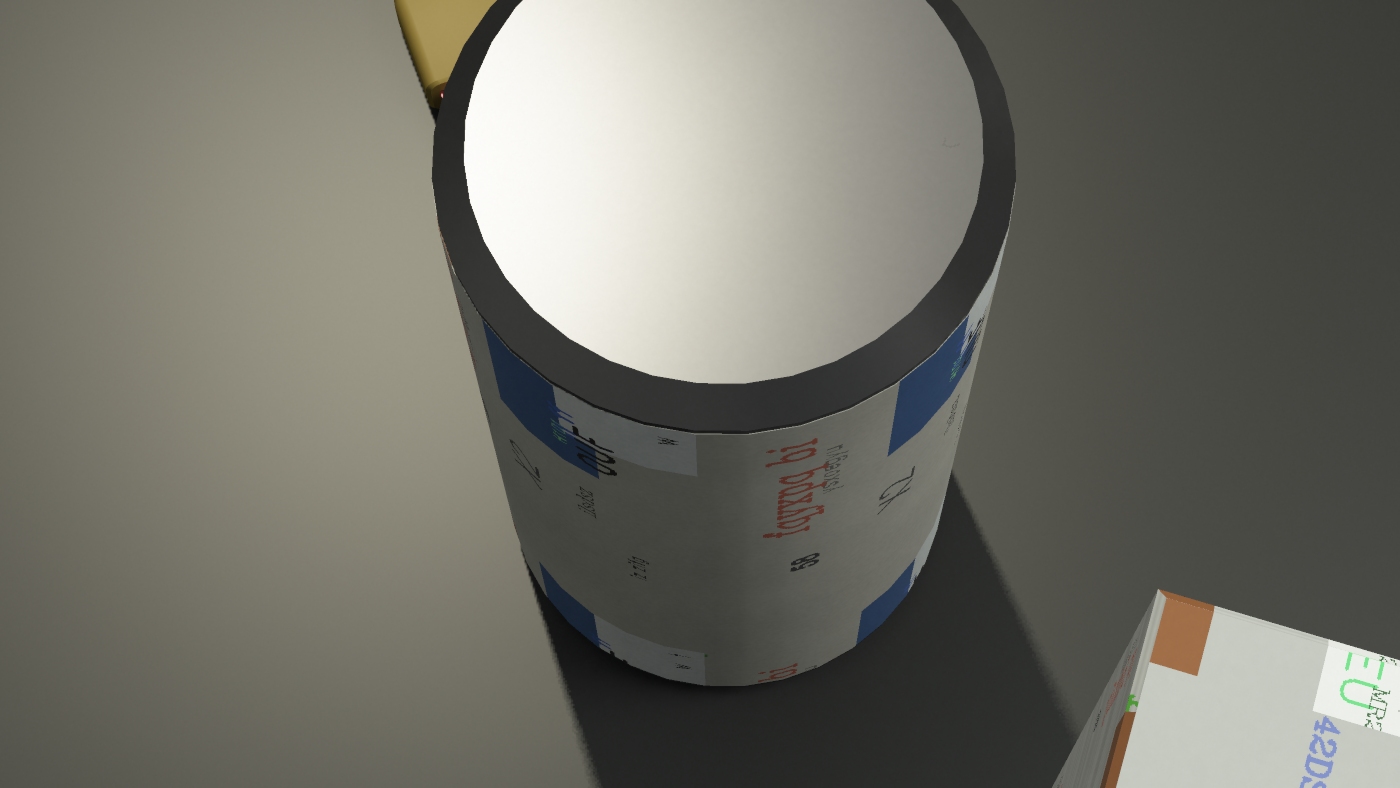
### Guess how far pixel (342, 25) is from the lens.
44.1 cm

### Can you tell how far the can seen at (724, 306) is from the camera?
29.2 cm

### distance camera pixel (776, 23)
30.4 cm

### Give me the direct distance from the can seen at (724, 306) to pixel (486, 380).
4.4 cm

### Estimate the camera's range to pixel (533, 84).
30.1 cm

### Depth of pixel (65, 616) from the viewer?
40.7 cm

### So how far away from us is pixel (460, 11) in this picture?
43.2 cm

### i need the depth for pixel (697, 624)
36.5 cm

